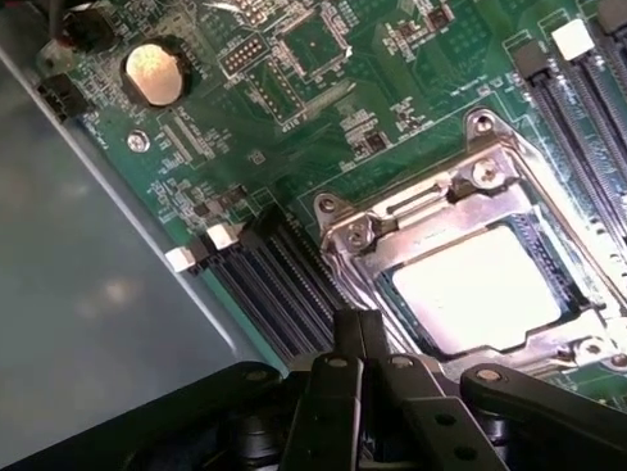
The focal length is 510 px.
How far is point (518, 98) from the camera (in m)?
0.142
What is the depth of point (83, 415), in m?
0.138
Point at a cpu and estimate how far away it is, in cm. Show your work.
Location: (473, 290)
Edge pixels: (425, 328), (532, 260)
Size in pixels = √((532 - 425)² + (328 - 260)²) = 127 px
Physical size ≈ 4.2 cm
Depth = focal length × physical size / size in pixels = 510 × 4.2 / 127 = 16.9 cm
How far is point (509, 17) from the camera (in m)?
0.134
